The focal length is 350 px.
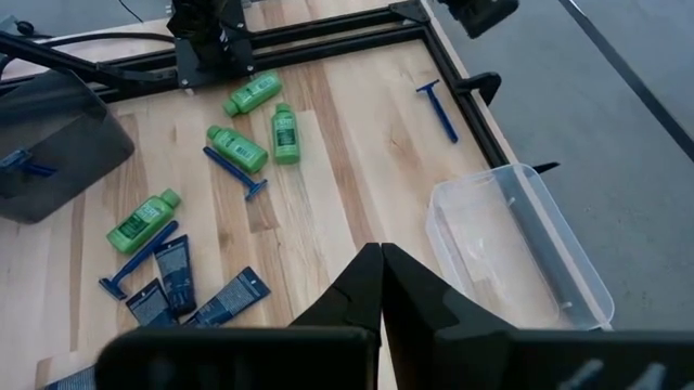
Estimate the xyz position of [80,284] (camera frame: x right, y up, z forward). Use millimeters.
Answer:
(-342, -113, 448)

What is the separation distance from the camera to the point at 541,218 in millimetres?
444

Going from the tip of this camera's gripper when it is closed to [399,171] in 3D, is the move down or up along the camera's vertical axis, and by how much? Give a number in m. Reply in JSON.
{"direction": "up", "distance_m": 0.055}

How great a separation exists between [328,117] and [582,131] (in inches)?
62.27

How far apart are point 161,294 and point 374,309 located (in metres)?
0.450

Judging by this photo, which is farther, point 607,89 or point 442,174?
point 607,89

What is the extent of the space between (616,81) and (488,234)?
1885mm

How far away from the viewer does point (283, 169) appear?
1.724ft

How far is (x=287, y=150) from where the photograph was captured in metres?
0.511

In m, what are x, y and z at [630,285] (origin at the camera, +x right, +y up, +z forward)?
(1.069, -0.338, 1.319)

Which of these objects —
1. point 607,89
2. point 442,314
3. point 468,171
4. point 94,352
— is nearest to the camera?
point 442,314

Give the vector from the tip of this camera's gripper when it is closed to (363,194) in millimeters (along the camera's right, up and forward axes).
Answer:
(13, 21, 399)

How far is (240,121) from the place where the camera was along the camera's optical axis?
1.845ft

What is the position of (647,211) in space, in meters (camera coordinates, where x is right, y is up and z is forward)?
(1.257, -0.066, 1.461)

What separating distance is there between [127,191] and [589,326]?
62.2 centimetres

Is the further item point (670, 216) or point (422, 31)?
point (670, 216)

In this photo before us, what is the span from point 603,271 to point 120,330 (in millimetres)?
1566

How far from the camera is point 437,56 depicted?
0.612 meters

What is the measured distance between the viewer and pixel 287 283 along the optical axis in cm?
45.3

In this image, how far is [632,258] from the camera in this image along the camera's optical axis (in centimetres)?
136.8

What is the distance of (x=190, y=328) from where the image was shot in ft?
0.121

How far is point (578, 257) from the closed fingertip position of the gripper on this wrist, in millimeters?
388

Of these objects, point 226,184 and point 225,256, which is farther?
point 226,184

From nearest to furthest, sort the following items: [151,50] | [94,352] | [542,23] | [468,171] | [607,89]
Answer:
[94,352]
[468,171]
[151,50]
[607,89]
[542,23]

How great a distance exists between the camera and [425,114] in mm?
571

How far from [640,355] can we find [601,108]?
2121 millimetres

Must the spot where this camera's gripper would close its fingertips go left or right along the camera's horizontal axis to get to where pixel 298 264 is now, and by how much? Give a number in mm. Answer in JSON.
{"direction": "left", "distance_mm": 74}
